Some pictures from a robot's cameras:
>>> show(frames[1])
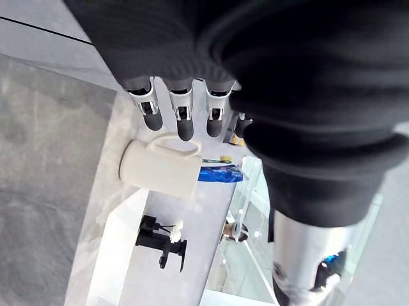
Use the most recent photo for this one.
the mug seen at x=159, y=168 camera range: 29 cm
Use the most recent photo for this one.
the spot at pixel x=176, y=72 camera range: 9 cm
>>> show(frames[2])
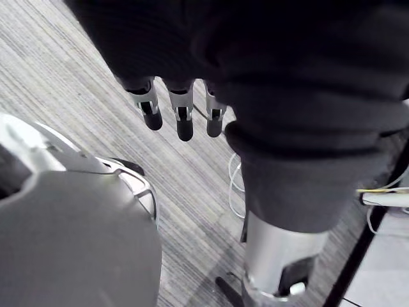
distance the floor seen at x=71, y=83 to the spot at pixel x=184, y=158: 37 cm
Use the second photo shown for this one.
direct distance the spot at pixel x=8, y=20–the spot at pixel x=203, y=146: 62 cm
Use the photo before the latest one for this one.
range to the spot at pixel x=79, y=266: 25 cm
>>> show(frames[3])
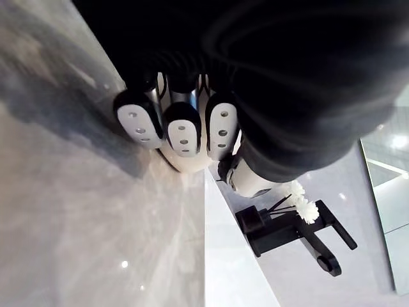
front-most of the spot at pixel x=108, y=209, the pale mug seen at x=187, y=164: the spot at pixel x=108, y=209
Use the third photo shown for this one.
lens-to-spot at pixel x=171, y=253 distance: 10 cm
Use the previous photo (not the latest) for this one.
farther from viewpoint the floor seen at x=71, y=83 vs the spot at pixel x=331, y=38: the floor seen at x=71, y=83
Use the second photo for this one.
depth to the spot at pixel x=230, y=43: 5 cm
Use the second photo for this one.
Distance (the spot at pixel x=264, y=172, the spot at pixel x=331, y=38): 4 cm
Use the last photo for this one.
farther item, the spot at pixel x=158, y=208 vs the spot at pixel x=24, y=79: the spot at pixel x=158, y=208
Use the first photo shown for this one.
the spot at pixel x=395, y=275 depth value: 75 cm
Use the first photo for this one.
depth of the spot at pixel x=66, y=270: 23 cm
